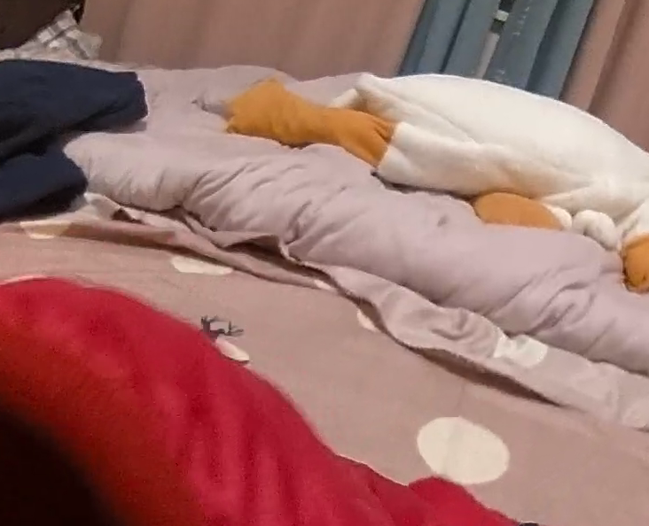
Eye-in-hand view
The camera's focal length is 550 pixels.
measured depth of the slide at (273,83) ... Can't see any slide
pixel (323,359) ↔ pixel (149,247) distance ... 23.9 cm
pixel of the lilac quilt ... (369,219)
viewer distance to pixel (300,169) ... 61.8 cm
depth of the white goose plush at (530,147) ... 68.7 cm
